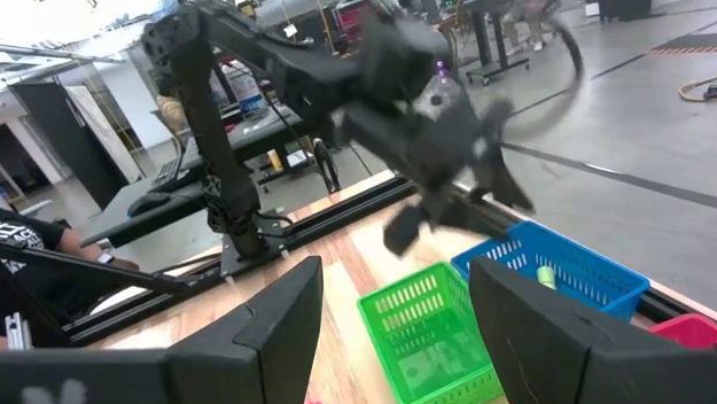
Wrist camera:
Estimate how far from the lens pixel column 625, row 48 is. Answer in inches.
148.7 in.

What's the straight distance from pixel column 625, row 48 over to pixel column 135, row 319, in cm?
478.2 cm.

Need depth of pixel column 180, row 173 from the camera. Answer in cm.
113.4 cm.

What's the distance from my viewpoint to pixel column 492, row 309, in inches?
3.5 in.

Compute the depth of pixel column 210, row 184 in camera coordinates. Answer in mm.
610 mm.

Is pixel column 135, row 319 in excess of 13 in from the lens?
Yes.

